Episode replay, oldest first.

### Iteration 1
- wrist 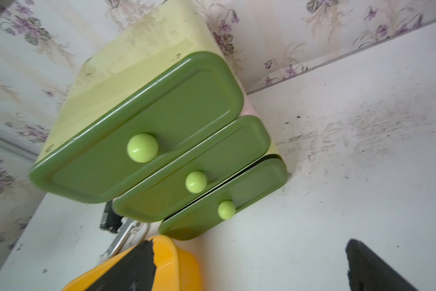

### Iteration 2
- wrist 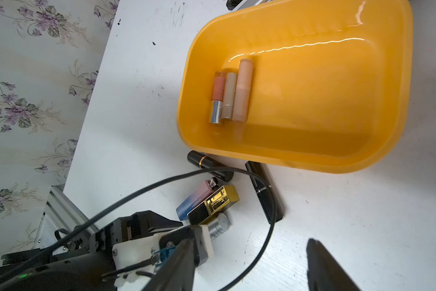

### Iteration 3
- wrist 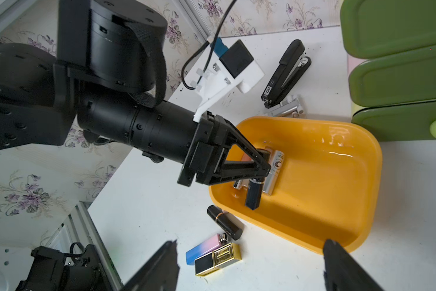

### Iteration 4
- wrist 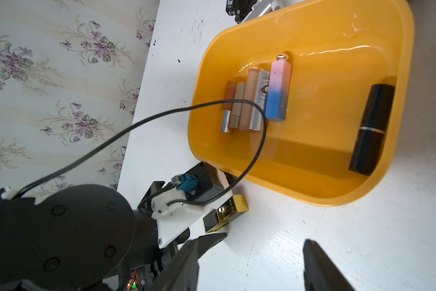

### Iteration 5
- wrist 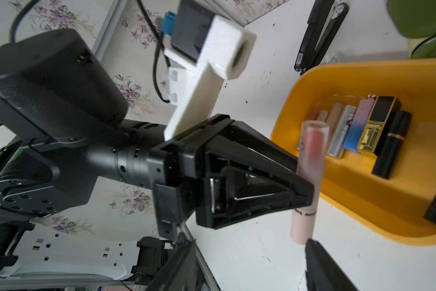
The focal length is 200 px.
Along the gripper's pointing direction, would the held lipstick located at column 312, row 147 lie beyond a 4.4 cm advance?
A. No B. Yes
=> B
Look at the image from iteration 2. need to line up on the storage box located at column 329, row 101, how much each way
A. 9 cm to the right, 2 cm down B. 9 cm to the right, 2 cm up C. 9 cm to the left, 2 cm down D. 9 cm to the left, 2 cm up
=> B
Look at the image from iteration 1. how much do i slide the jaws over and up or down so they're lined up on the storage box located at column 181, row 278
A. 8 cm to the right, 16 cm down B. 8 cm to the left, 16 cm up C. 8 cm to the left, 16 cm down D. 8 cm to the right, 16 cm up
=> C
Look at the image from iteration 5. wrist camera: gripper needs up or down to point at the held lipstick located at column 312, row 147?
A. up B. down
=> A
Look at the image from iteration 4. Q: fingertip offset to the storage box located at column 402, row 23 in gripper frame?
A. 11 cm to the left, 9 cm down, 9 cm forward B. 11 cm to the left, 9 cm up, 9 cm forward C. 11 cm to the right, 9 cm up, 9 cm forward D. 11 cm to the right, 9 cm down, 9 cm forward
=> C
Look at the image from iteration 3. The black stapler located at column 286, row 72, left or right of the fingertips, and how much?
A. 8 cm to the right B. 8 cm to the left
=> A
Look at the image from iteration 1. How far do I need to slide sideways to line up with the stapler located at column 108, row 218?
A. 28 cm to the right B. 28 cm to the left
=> B
